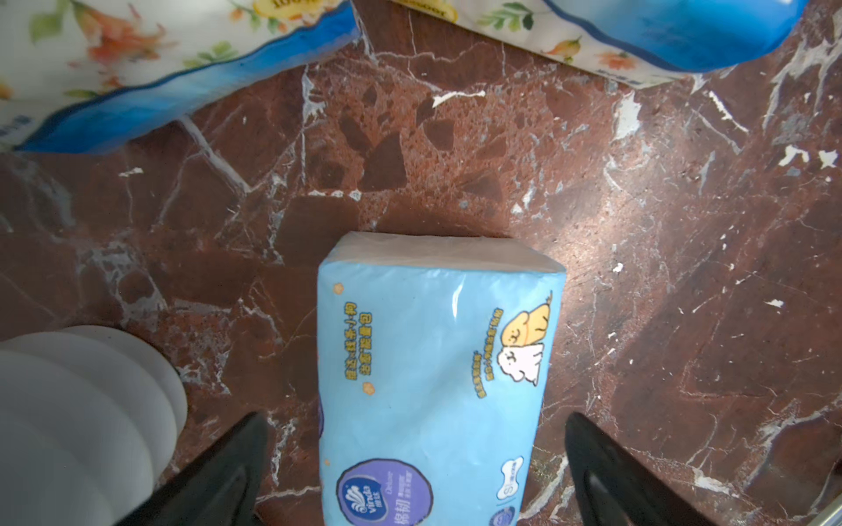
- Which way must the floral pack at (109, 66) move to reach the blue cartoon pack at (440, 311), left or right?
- Right
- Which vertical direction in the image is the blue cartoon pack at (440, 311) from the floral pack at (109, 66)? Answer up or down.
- Down
